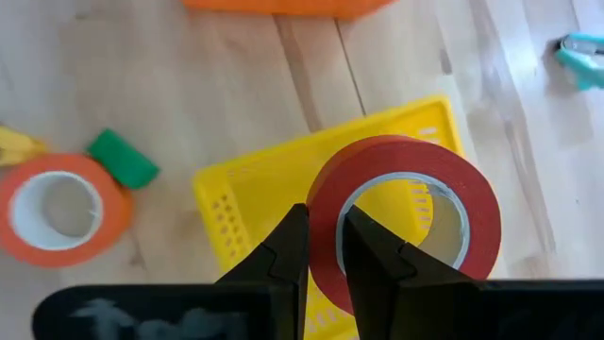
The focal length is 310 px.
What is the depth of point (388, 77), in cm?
23.3
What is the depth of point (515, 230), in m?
0.261
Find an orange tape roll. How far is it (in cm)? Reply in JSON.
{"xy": [47, 248], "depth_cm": 16.5}
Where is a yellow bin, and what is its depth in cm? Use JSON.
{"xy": [250, 188], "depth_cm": 20.7}
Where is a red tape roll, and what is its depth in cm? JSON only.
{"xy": [382, 155], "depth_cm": 9.7}
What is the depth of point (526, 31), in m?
0.263
